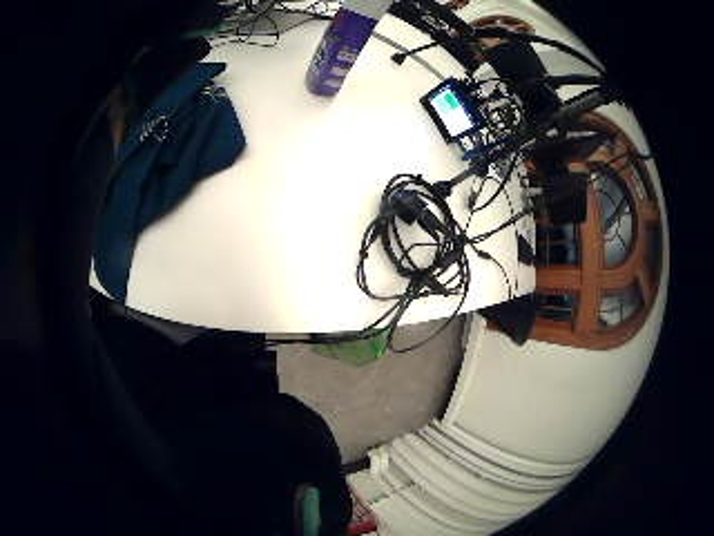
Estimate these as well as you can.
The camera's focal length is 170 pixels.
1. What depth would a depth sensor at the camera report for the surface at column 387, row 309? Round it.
~23 centimeters
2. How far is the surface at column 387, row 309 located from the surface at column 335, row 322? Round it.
~8 centimeters
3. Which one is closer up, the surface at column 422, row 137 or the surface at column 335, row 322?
the surface at column 335, row 322
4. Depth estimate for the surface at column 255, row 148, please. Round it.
~15 centimeters
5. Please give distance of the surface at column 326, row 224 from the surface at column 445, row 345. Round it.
~152 centimeters
